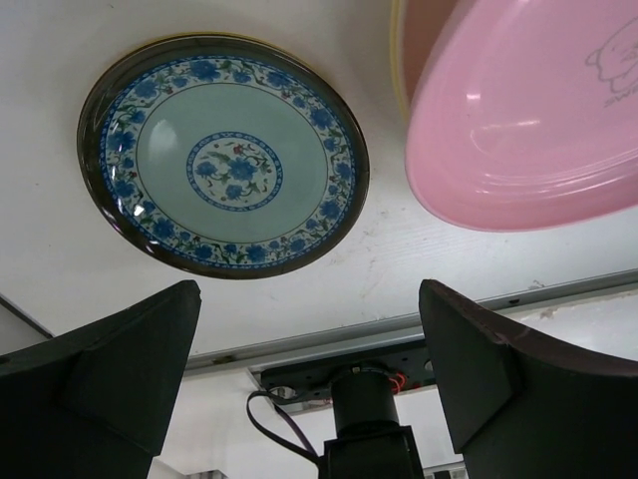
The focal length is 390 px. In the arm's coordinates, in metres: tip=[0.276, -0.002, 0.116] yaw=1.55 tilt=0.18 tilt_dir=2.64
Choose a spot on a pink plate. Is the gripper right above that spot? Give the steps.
Pink plate: at (523, 134)
Going straight down, the gripper lands at: (297, 162)
Gap right in the image: about 0.124 m
Gap up in the image: about 0.015 m
Image right, in the arm's axes = (cos(yaw), sin(yaw)) = (cos(1.55), sin(1.55)) = (0.021, 1.000)
Image up, in the arm's axes = (-sin(yaw), cos(yaw)) = (-1.000, 0.021)
Move = gap right * image right + gap up * image up = 0.124 * (0.021, 1.000) + 0.015 * (-1.000, 0.021) = (-0.012, 0.124) m
Goal = tip + move = (0.276, -0.002) + (-0.012, 0.124) = (0.264, 0.122) m
Distance to move = sqrt((-0.012)^2 + 0.124^2) = 0.125 m
Lined up (within 0.02 m)? 0.125 >= 0.02, so no
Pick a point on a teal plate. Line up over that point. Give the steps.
Teal plate: at (224, 157)
Going straight down, the gripper lands at: (297, 162)
Gap right in the image: about -0.039 m
Gap up in the image: about 0.005 m
Image right, in the arm's axes = (cos(yaw), sin(yaw)) = (cos(1.55), sin(1.55)) = (0.021, 1.000)
Image up, in the arm's axes = (-sin(yaw), cos(yaw)) = (-1.000, 0.021)
Move = gap right * image right + gap up * image up = -0.039 * (0.021, 1.000) + 0.005 * (-1.000, 0.021) = (-0.006, -0.039) m
Goal = tip + move = (0.276, -0.002) + (-0.006, -0.039) = (0.270, -0.041) m
Distance to move = sqrt((-0.006)^2 + (-0.039)^2) = 0.039 m
Lined up before the move (within 0.02 m)? 0.039 >= 0.02, so no
